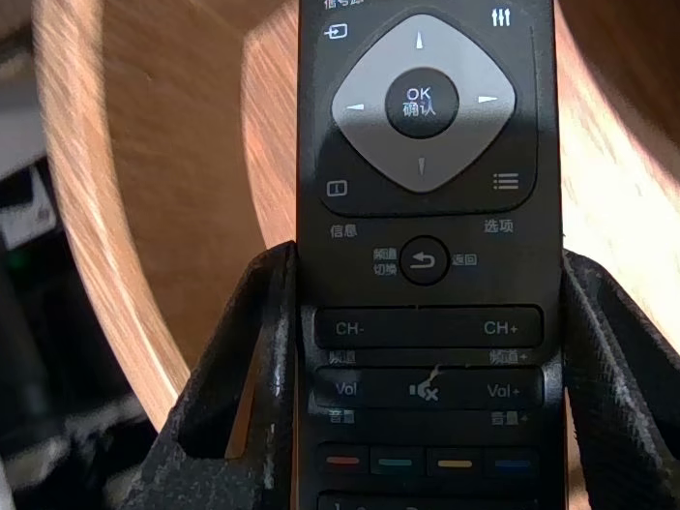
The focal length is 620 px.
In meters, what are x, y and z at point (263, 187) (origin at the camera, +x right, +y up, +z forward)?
(-0.034, 0.030, 0.283)

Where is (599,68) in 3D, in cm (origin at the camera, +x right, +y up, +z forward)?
(10.2, 7.3, 24.4)

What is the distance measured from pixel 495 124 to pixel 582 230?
17.0 centimetres

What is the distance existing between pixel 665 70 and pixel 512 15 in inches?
6.95

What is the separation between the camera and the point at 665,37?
23.4 cm

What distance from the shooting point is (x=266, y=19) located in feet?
0.927

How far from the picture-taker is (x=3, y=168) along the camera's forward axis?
0.587 metres

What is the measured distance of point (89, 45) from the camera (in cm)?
20.0

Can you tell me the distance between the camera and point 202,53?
261mm

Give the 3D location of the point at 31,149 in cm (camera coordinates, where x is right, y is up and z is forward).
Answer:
(-28.4, 9.7, 58.4)

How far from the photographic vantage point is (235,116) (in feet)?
0.926

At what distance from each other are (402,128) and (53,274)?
604 mm

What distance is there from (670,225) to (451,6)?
18.7 cm

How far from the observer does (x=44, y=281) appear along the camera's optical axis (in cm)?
62.2

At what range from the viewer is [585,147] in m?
0.245

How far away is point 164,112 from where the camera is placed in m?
0.237
